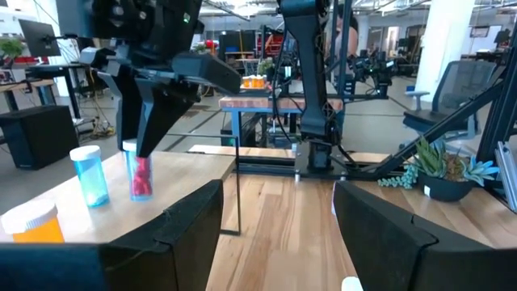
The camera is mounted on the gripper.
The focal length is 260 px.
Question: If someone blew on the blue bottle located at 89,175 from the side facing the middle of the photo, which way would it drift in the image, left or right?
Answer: left

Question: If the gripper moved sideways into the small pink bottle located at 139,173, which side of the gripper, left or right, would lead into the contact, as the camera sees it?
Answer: left

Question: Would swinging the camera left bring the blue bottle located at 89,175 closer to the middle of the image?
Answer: yes

